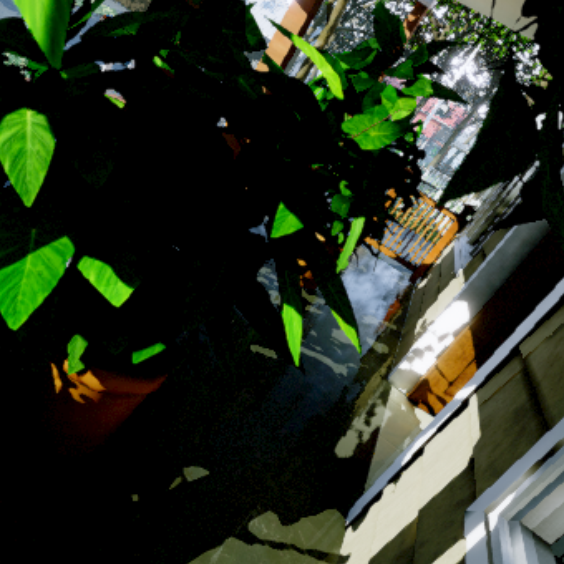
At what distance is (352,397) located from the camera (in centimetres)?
324

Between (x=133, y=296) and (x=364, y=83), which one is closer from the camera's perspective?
(x=133, y=296)

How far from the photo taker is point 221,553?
1.75 metres

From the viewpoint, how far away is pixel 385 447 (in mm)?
2971

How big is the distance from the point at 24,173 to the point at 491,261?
3030mm

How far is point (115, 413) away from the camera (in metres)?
1.61

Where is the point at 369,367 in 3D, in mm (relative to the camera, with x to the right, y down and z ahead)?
(568, 585, 3762)

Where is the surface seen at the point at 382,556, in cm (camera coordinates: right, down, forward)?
(29, 84, 170)

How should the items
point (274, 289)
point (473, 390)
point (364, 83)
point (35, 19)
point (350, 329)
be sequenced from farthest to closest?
point (274, 289) → point (364, 83) → point (473, 390) → point (350, 329) → point (35, 19)

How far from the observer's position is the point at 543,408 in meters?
1.42

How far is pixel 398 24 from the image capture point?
3.45 metres

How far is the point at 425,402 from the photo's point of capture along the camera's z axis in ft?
11.9

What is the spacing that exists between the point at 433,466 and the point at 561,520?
0.64 metres

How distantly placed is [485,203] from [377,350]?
2.83 metres

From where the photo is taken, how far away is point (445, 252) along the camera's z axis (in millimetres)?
6220

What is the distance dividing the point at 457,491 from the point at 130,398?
972 millimetres

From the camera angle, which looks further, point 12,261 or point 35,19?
point 12,261

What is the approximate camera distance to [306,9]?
318 cm

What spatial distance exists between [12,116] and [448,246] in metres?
6.00

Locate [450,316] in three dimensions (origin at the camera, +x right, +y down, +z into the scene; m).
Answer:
(1.03, 0.22, 3.54)

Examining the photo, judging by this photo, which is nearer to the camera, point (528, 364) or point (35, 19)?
point (35, 19)

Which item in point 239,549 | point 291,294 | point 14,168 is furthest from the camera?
point 239,549

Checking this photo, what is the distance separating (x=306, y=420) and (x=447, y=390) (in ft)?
4.21
